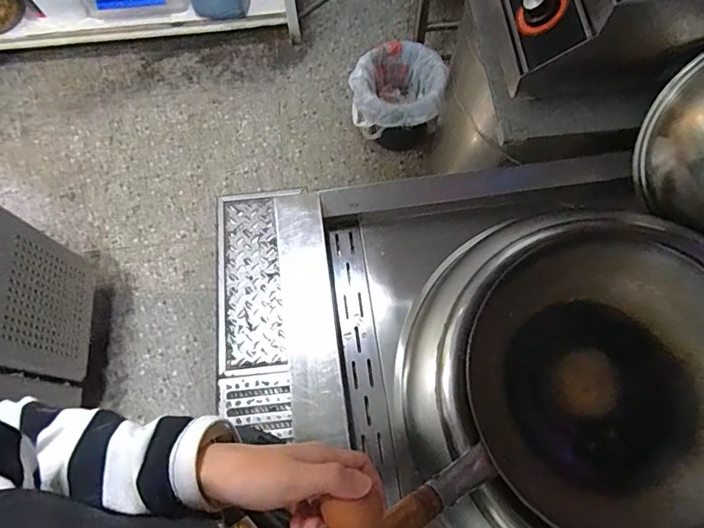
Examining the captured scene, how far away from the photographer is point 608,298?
63.6 centimetres

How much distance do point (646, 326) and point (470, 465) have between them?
32.0 centimetres

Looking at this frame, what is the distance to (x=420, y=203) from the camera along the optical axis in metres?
0.744

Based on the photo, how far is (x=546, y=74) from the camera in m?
0.699

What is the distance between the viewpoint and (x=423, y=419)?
2.000 ft

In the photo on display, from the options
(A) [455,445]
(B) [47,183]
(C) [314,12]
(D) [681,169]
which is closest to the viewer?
(A) [455,445]

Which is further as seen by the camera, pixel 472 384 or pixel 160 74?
pixel 160 74

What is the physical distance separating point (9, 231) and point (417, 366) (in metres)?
0.910

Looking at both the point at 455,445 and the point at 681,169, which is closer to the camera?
the point at 455,445

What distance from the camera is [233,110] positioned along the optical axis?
171.1 centimetres

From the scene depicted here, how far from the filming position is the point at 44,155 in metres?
1.666

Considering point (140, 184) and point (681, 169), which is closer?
point (681, 169)

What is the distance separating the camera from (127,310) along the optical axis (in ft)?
4.817

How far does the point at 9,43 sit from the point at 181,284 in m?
1.044

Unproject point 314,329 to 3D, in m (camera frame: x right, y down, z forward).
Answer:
(-0.112, 0.196, 1.449)

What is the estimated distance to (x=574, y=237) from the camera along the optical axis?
0.617 m

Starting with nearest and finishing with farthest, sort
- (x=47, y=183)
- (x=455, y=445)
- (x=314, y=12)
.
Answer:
1. (x=455, y=445)
2. (x=47, y=183)
3. (x=314, y=12)

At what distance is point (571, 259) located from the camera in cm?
61.0

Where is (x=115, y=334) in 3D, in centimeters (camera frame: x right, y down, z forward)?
(-70.6, 21.0, 143.9)

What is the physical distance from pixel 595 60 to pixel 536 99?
90 millimetres

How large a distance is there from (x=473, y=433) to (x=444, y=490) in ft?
0.271

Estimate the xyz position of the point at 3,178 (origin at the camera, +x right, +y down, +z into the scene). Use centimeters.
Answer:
(-117.8, -29.0, 162.5)

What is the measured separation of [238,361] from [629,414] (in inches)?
41.68
